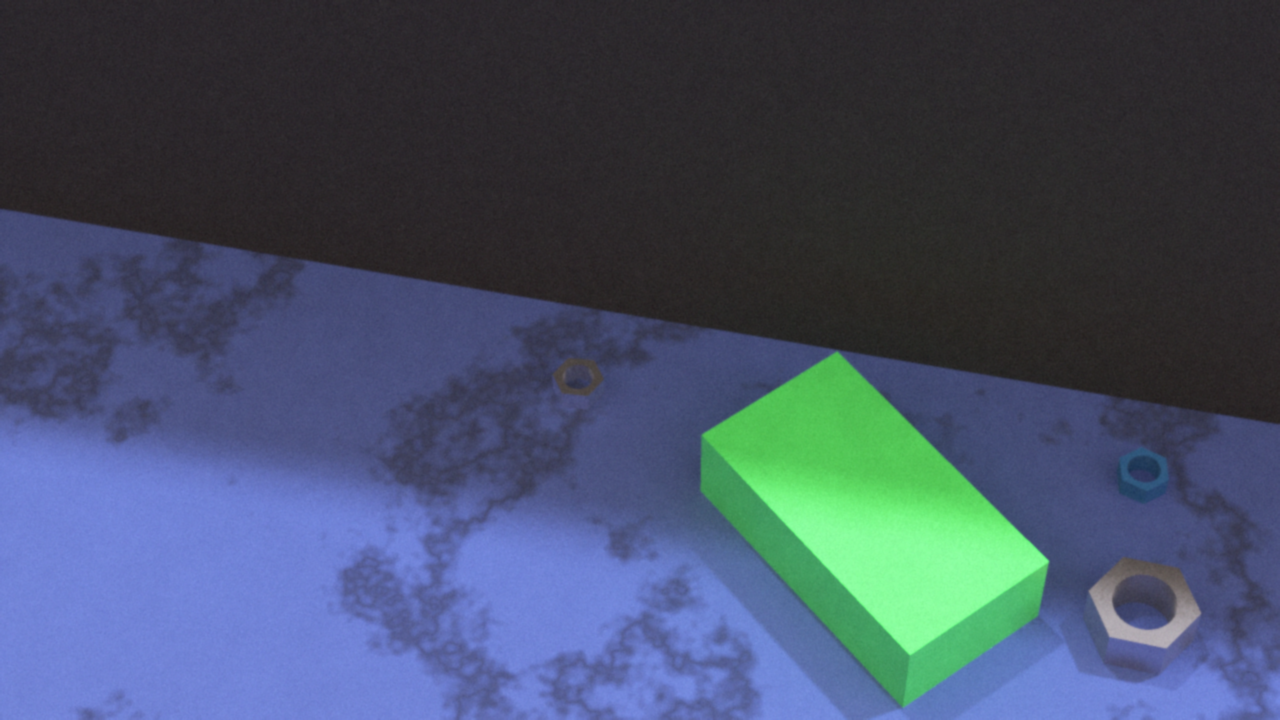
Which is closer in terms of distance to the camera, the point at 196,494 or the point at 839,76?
the point at 839,76

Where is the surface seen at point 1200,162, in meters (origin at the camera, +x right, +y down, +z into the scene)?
(0.107, -0.038, 0.533)

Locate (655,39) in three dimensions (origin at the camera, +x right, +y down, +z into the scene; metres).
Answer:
(0.003, -0.062, 0.539)

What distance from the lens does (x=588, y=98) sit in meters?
0.557

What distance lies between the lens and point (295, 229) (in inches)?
24.04

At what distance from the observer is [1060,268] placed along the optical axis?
566 millimetres

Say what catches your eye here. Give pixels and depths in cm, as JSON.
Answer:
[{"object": "block", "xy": [872, 527], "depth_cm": 55.0}]

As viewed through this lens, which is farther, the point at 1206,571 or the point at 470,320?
the point at 470,320

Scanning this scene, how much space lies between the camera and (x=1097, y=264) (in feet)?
1.845

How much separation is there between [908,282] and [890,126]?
0.153 ft

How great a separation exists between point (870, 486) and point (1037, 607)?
0.135 ft

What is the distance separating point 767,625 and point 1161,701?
79 millimetres

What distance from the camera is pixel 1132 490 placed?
1.888ft

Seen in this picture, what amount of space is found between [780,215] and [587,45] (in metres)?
0.057

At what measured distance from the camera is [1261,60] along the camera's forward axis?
509 millimetres

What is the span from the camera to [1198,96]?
1.704 ft

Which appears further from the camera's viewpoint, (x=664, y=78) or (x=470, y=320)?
(x=470, y=320)

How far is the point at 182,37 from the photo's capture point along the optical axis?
1.866ft
